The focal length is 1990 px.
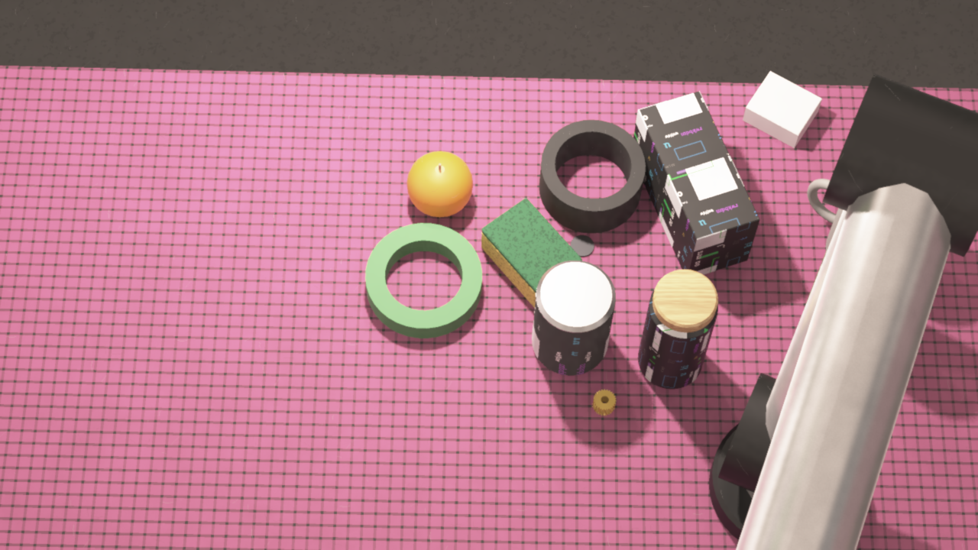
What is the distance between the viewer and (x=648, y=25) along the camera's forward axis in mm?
2961

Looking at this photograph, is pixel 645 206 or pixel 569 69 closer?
pixel 645 206

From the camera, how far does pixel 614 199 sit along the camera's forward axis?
195.6 cm

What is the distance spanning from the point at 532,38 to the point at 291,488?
123.5 cm

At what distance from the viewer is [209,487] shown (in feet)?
6.132

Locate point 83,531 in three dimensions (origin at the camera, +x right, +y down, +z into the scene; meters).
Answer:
(-0.376, 0.238, 1.848)

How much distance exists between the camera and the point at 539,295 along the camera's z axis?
1.843 metres

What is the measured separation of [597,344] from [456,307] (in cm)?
14.8

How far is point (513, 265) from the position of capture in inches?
76.07

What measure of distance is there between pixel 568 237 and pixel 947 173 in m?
0.630

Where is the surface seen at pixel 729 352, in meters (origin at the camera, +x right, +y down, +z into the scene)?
(0.234, 0.075, 1.940)

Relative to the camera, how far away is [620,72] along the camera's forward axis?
9.597 ft

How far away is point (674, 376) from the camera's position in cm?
188.8

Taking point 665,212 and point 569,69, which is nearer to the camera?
point 665,212

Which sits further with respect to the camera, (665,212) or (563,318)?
(665,212)

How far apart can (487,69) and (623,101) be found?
88.2cm

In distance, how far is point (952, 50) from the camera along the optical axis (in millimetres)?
2953

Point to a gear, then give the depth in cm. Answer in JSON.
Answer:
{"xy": [603, 406], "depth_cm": 189.6}
